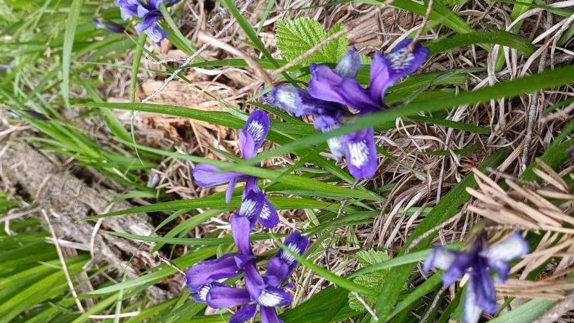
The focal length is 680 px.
I want to know how far the violet flower cluster at pixel (246, 262) is from the camera.

About 11.8 inches.

Which is closer to the camera if you compare the bare twig at pixel (62, 262) and the purple iris flower at pixel (349, 100)?

The purple iris flower.

The bare twig at pixel (62, 262) from the purple iris flower at pixel (349, 100), distance?

About 11.8 inches.

Say which is nearer to the lens: the spot at pixel (307, 282) or the spot at pixel (360, 163).

The spot at pixel (360, 163).

